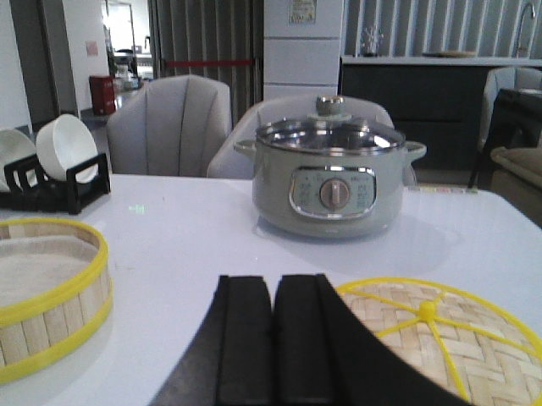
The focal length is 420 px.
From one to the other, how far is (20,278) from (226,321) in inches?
18.06

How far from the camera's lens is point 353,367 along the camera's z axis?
2.96 inches

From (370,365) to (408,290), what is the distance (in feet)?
1.32

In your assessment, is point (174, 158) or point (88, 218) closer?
point (88, 218)

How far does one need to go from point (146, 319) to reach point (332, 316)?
1.295ft

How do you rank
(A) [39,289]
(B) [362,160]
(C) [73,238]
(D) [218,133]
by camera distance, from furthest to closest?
(D) [218,133], (B) [362,160], (C) [73,238], (A) [39,289]

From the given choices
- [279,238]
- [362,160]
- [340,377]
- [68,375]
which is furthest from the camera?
[279,238]

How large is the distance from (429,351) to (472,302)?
0.398ft

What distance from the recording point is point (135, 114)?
1.55m

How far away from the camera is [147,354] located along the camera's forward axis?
395 millimetres

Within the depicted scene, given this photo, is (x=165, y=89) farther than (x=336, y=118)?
Yes

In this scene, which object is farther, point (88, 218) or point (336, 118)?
point (88, 218)

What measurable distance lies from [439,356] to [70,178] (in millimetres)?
602

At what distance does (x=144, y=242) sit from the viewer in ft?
2.02

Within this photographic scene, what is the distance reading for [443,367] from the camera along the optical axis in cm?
33.9

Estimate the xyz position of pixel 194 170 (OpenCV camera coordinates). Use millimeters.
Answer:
(-274, -85, 1547)

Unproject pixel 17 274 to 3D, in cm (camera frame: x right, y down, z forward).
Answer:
(-28.0, 9.1, 47.0)

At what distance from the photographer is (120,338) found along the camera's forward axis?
0.41m

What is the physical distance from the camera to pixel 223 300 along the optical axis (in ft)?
0.33

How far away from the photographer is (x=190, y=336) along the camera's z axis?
0.42 metres

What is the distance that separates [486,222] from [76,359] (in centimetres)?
63.4

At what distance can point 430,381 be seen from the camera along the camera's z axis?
0.234 feet

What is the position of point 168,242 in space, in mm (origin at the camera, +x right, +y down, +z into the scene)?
(-147, 73, 618)
